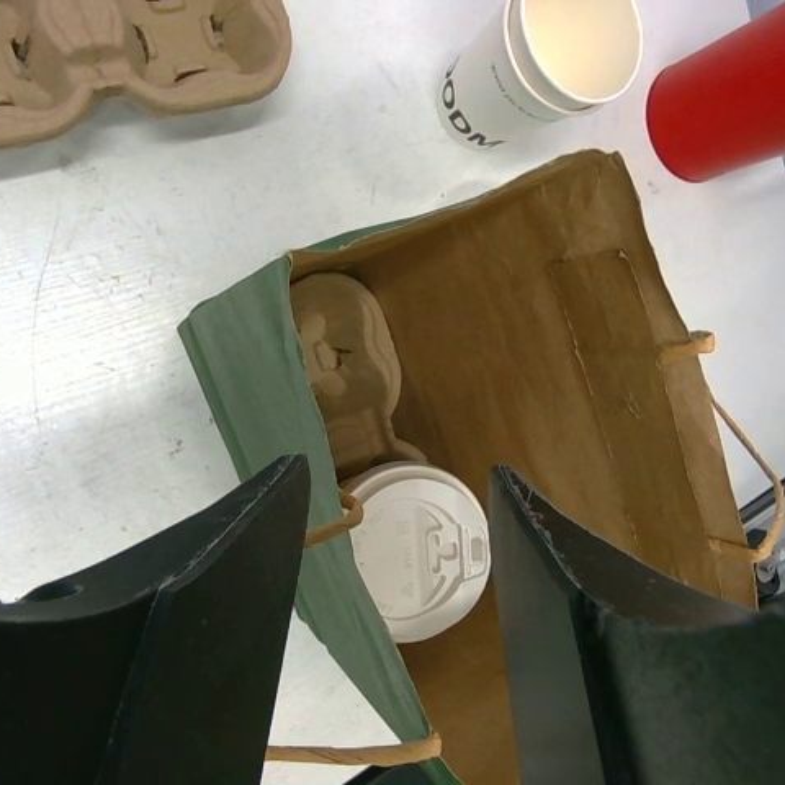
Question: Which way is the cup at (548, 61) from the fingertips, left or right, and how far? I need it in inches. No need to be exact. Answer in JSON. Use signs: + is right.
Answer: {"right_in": 3}

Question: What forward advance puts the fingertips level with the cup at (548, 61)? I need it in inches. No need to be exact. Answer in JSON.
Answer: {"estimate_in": 12}

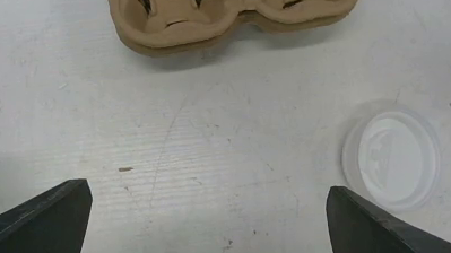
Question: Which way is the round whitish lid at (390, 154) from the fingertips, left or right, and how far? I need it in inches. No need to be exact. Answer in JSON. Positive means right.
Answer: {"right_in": 6}

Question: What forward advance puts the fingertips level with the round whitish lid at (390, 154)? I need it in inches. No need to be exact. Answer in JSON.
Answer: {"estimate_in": 7}

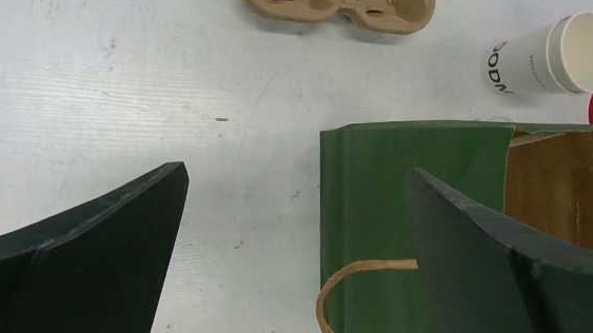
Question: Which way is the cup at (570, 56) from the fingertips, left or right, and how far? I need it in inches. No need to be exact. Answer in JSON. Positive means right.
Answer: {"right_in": 11}

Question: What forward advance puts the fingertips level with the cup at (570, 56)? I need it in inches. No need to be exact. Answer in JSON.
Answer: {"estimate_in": 10}

